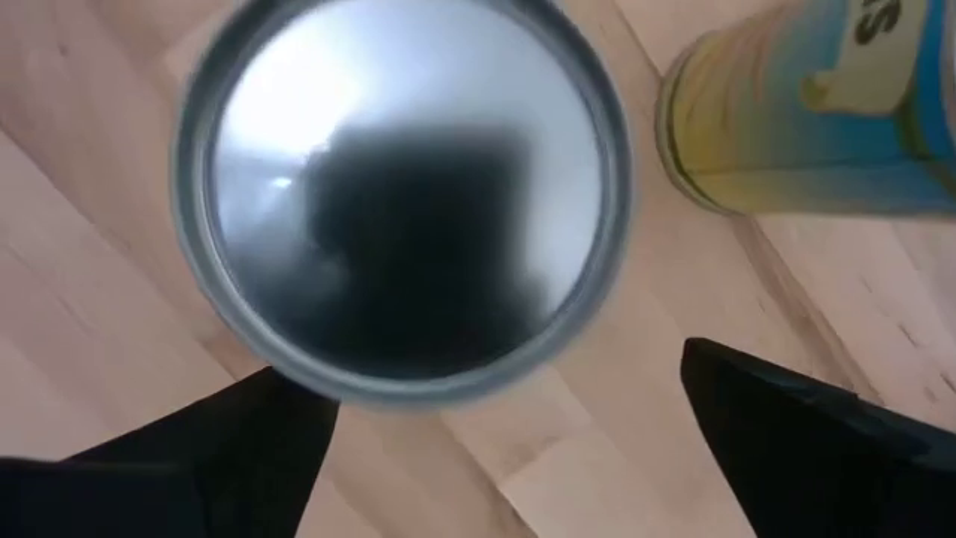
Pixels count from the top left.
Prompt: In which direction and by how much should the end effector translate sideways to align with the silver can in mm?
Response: left by 21 mm

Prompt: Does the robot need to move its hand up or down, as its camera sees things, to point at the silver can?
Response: up

